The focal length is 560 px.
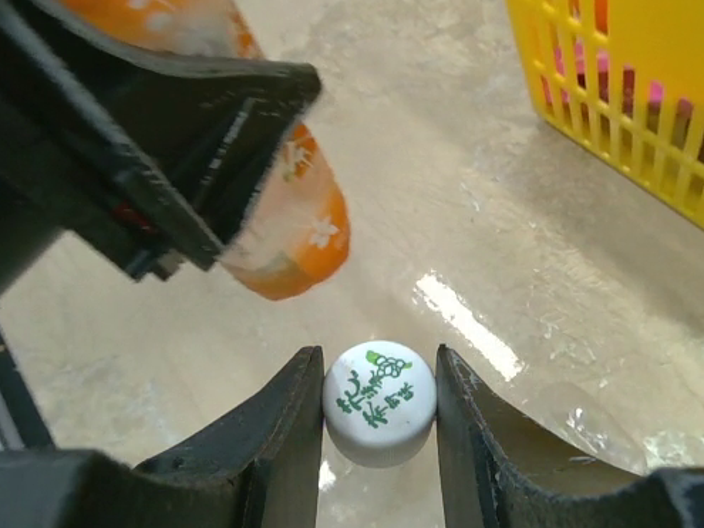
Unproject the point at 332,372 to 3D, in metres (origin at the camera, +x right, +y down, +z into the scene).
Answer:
(-0.005, 0.027, 0.140)

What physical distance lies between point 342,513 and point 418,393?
0.214 metres

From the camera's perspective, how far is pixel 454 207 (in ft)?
1.205

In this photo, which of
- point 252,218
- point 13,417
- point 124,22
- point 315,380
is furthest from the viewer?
point 13,417

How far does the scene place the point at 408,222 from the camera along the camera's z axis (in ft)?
1.224

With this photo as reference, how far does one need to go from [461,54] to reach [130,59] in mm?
319

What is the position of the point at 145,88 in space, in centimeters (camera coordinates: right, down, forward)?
(-5.3, -4.5, 14.9)

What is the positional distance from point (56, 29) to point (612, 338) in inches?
11.39

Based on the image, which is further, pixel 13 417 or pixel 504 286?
pixel 13 417

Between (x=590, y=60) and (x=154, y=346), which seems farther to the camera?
(x=154, y=346)

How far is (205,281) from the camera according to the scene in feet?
1.337

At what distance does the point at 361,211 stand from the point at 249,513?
12.91 inches

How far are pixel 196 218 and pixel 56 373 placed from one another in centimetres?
31.4

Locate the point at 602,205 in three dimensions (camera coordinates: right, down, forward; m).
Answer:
(0.153, -0.036, 0.335)

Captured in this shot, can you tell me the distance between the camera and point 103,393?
1.307ft

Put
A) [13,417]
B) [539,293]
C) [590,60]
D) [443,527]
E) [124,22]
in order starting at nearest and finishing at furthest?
[124,22] → [590,60] → [443,527] → [539,293] → [13,417]

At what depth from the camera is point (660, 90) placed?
0.784 feet

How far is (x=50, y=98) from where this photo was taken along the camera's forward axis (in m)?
0.134

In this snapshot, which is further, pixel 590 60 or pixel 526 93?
pixel 526 93

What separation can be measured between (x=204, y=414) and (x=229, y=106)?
0.245 m

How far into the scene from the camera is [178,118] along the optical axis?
164 mm

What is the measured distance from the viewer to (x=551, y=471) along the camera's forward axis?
0.218ft

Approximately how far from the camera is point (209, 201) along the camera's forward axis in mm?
186
